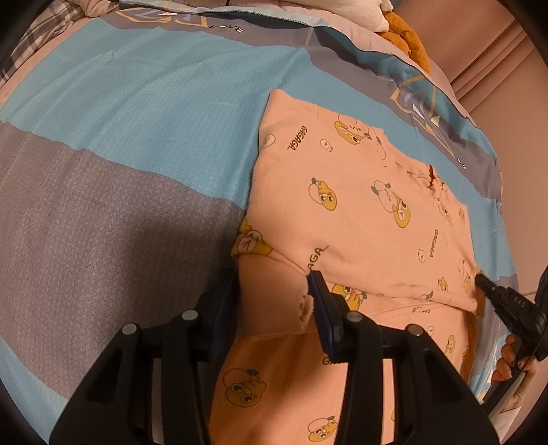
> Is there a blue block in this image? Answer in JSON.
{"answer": false}
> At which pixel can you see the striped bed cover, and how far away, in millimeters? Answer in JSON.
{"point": [144, 144], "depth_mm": 119}
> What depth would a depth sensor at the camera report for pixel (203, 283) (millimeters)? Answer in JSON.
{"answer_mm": 106}
